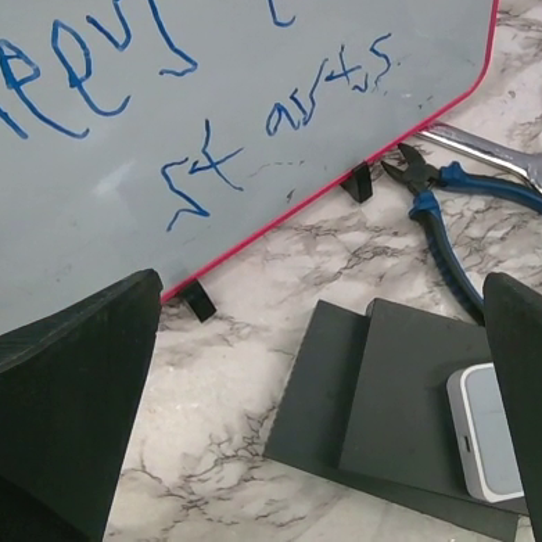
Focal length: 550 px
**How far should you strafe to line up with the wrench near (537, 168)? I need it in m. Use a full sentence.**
The side-to-side move that centers the gripper on the wrench near (537, 168) is 0.163m right.

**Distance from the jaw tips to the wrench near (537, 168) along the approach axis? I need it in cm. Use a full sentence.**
The forward distance from the fingertips along the gripper's pointing direction to the wrench near (537, 168) is 23.2cm.

